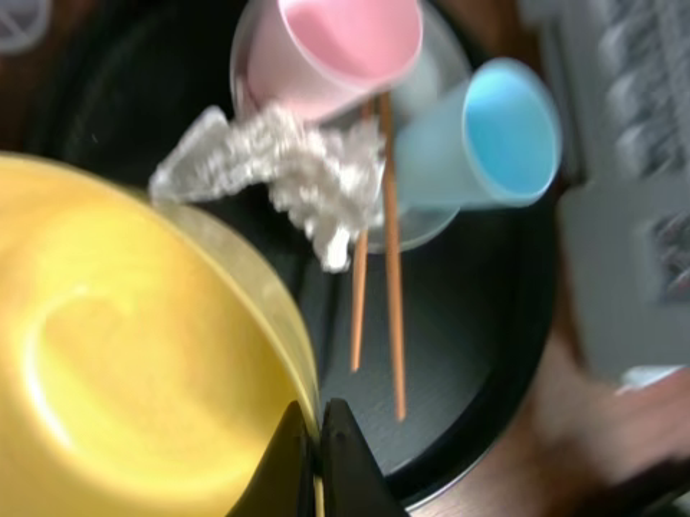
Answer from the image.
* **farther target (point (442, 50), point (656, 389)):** point (656, 389)
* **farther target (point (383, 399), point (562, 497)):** point (562, 497)
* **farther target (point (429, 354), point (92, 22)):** point (429, 354)
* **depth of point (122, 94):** 24.3 centimeters
